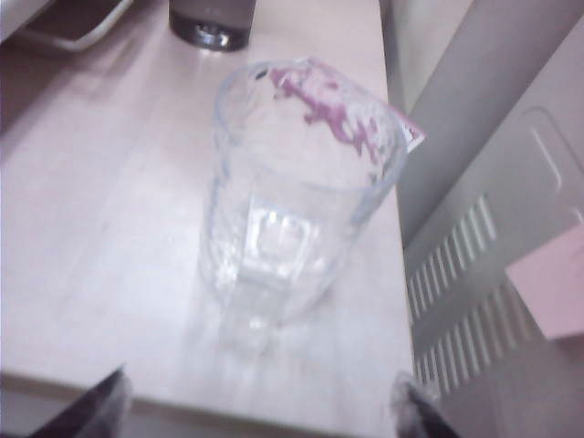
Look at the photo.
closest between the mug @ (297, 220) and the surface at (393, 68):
the mug @ (297, 220)
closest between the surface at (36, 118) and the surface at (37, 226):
the surface at (37, 226)
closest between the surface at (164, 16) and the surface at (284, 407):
the surface at (284, 407)
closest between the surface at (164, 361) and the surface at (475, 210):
the surface at (164, 361)
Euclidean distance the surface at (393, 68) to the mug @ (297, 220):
43 cm
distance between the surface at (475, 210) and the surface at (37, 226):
34 cm
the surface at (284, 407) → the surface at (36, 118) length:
22 cm
